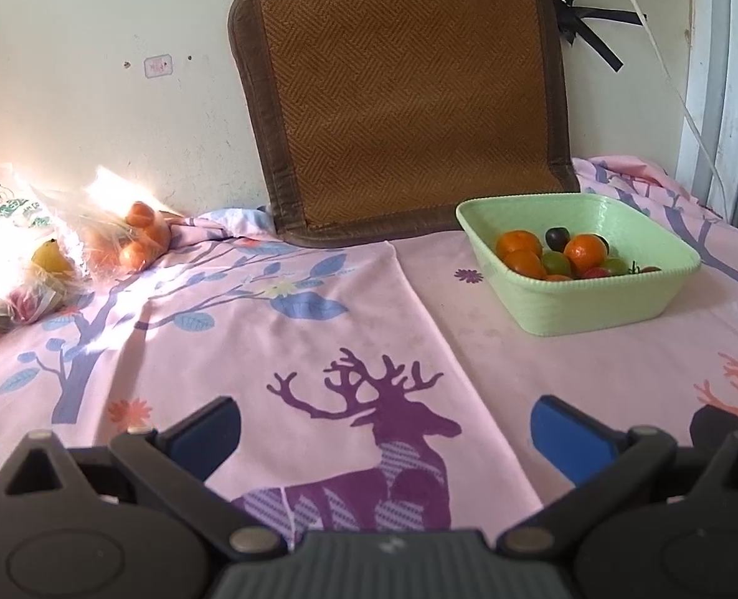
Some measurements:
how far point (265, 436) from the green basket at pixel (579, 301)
Around 21.7cm.
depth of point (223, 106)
Around 48.7cm.
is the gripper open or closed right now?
it's open
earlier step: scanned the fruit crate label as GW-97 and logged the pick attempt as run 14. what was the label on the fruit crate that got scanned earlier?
GW-97
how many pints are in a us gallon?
8 pints
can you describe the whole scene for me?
a gripper is facing a surface covered with a pink cloth printed with a purple deer, branches and leaves. a light green container of mixed fruit sits on the right, and some clear plastic bags with fruit are on the left. a brown woven panel leans against a pale wall at the back.
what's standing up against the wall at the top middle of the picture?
it's a brown woven mat or panel with a darker brown border.
